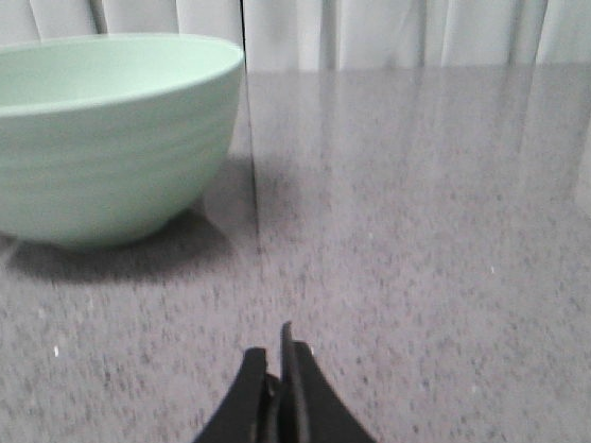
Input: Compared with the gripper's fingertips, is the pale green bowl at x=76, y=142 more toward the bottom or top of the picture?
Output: top
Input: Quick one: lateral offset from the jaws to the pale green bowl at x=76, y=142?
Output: 0.087 metres to the left
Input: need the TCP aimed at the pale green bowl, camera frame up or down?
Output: up
